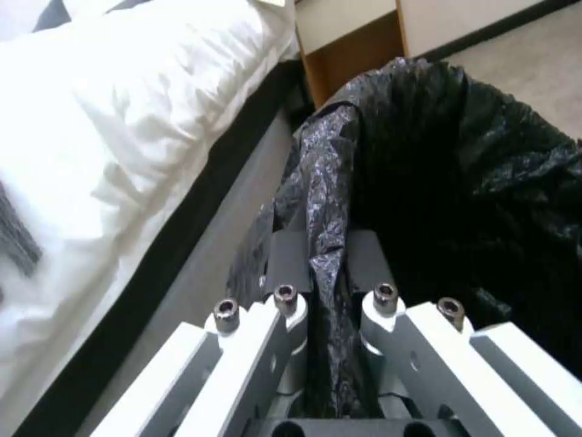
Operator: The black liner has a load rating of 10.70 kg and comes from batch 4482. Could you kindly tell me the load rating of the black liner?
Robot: 10.70 kg
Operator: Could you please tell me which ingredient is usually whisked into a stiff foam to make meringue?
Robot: Egg whites
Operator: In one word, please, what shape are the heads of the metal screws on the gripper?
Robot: Round
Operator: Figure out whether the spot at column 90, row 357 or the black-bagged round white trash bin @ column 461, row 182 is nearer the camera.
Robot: black-bagged round white trash bin @ column 461, row 182
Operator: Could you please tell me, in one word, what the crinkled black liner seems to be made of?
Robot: Plastic
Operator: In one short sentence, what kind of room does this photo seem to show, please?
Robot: It seems to be a bedroom.
